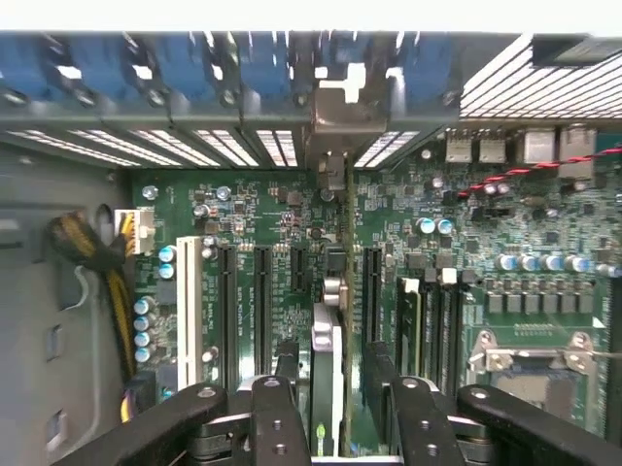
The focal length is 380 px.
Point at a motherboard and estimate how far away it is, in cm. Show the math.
Position in the image: (482, 285)
Edge pixels: (137, 300), (609, 294)
Apparent size = √((609 − 137)² + (300 − 294)²) = 472 px
Real size ≈ 27.0 cm
Depth = focal length × real size / apparent size = 380 × 27.0 / 472 = 21.7 cm
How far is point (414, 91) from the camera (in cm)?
10.2
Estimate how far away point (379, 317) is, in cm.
21.6
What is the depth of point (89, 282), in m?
0.17
